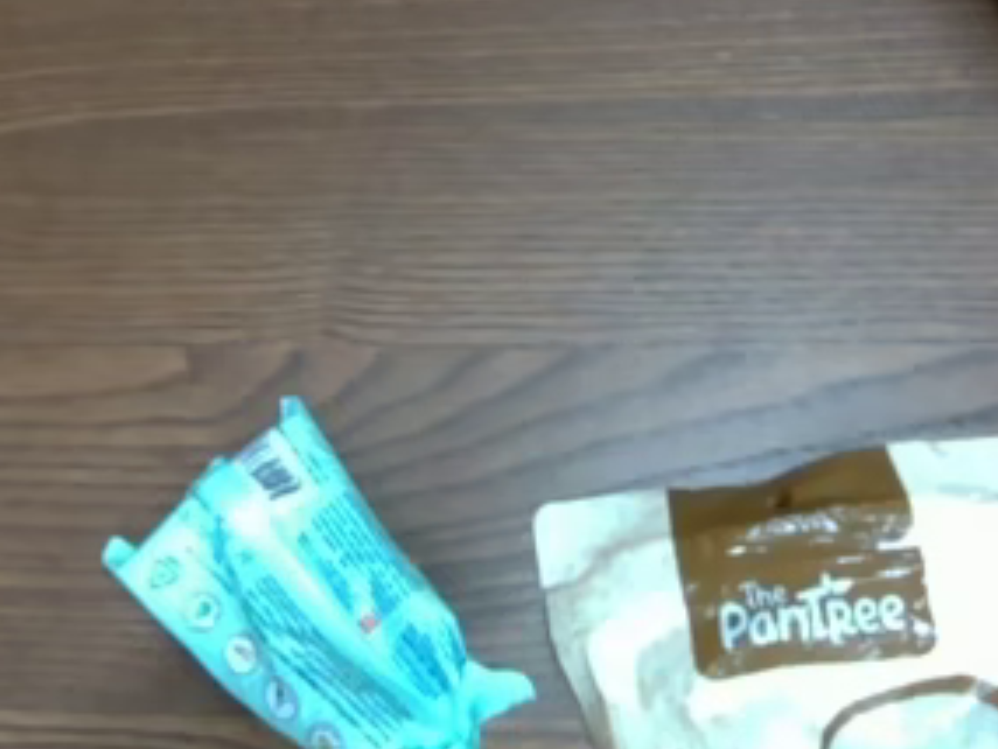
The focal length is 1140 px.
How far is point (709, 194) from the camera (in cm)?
38.8
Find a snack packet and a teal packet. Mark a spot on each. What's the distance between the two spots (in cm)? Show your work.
Snack packet: at (810, 621), depth ≈ 32.9 cm
Teal packet: at (274, 579), depth ≈ 34.2 cm
Difference across the image ≈ 15.7 cm
Depth difference = 34.2 - 32.9 = 1.3 cm
Distance = √(difference across the image² + depth difference²) = √(15.7² + 1.3²) = 15.8 cm
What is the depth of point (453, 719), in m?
0.329
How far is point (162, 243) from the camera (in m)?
0.401
